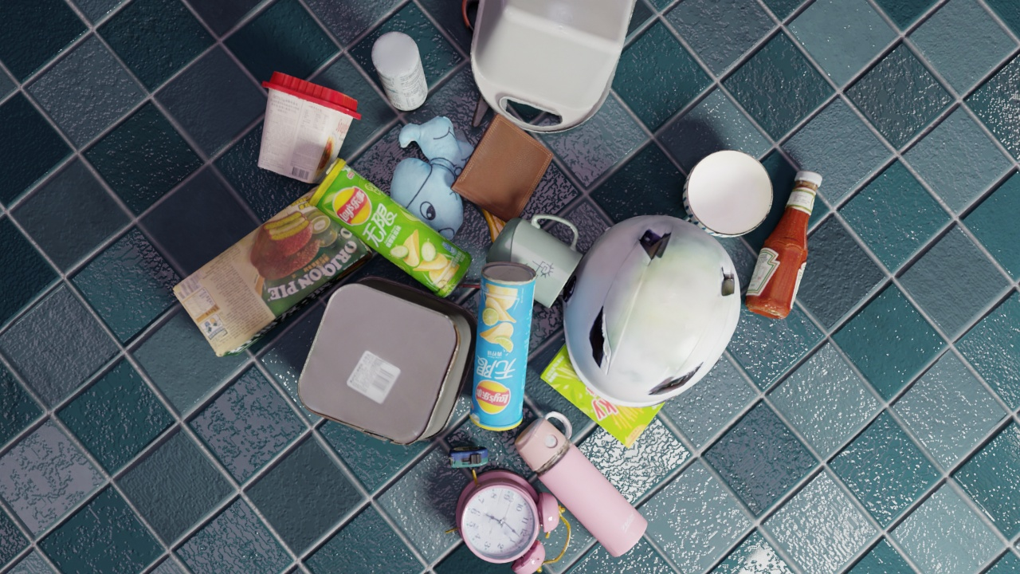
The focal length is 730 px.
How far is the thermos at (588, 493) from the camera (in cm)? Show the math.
Edges: (532, 423), (632, 548)
Real span across the line of sight ≈ 21.4 cm
Apparent span = sqrt((632 - 532)^2 + (548 - 423)^2) = 160 px
Depth = focal length * real span / apparent span = 730 * 21.4 / 160 = 97.6 cm
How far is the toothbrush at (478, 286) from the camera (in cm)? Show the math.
Edges: (460, 285), (561, 291)
Real span across the line of sight ≈ 13.9 cm
Apparent span = sqrt((561 - 460)^2 + (291 - 285)^2) = 101 px
Depth = focal length * real span / apparent span = 730 * 13.9 / 101 = 100.5 cm
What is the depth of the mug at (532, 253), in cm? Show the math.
Edges: (502, 228), (571, 275)
Real span across the line of sight ≈ 11.0 cm
Apparent span = sqrt((571 - 502)^2 + (275 - 228)^2) = 83 px
Depth = focal length * real span / apparent span = 730 * 11.0 / 83 = 96.7 cm
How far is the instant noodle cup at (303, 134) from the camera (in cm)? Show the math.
Edges: (262, 84), (361, 116)
Real span across the line of sight ≈ 13.9 cm
Apparent span = sqrt((361 - 262)^2 + (116 - 84)^2) = 104 px
Depth = focal length * real span / apparent span = 730 * 13.9 / 104 = 97.6 cm
